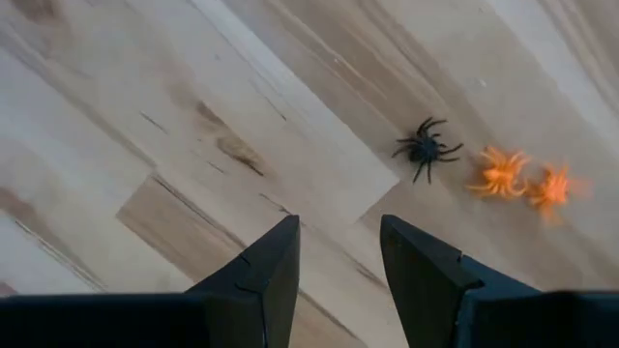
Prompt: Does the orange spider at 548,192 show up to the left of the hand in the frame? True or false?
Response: false

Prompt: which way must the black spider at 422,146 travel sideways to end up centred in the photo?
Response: left

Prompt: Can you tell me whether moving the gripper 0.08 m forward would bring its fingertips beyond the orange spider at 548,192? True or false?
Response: true

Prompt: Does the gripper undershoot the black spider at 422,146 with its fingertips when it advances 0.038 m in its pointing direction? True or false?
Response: true

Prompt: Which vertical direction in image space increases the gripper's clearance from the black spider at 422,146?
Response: down

